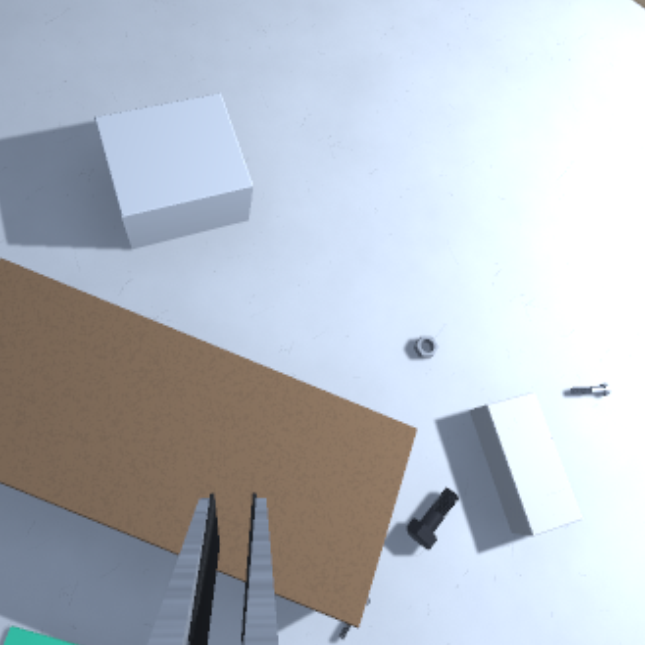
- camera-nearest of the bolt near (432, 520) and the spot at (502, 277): The bolt near (432, 520)
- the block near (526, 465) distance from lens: 14 in
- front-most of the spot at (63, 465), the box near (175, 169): The spot at (63, 465)
